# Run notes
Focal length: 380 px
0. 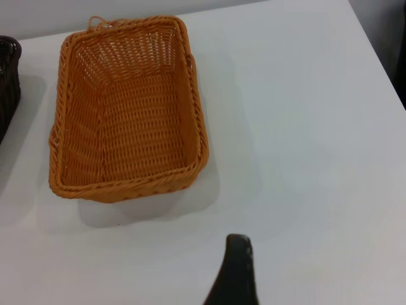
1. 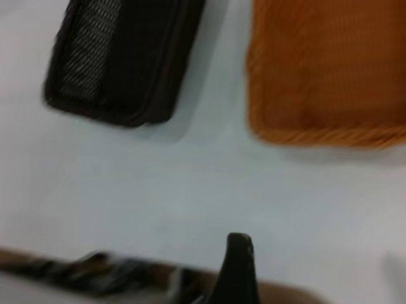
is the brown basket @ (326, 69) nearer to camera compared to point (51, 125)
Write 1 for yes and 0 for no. 1
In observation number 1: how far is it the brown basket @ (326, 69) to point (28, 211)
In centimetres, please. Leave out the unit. 52.6
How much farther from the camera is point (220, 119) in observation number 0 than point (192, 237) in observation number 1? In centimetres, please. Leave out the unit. 8.0
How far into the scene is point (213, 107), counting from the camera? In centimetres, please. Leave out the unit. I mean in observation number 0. 60.0
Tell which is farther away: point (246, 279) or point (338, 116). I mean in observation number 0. point (338, 116)
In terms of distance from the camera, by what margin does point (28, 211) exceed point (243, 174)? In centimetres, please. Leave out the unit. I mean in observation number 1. 17.4
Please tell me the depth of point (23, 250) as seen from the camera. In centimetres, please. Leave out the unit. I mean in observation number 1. 64.9
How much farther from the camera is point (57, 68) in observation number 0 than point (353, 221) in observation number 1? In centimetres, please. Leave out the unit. 26.4
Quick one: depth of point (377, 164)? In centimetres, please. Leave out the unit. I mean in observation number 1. 41.9
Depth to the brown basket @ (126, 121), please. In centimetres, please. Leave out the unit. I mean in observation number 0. 60.0
